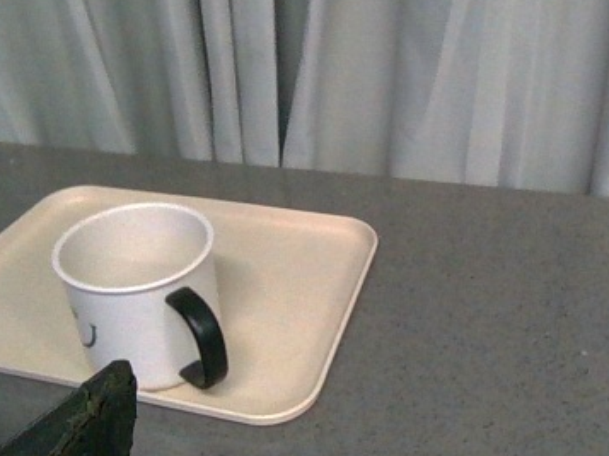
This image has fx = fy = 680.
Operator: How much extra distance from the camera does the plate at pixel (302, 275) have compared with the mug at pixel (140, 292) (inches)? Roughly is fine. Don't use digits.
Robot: Six inches
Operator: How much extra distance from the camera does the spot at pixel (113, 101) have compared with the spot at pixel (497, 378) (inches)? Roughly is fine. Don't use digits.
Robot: Eleven inches
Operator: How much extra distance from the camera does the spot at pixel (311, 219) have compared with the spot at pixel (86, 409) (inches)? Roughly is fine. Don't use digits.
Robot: Twenty inches
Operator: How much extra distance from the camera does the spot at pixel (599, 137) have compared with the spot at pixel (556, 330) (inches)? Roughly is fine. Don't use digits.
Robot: Five inches
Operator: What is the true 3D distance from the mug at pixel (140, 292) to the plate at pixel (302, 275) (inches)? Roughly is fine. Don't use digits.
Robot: Seven inches
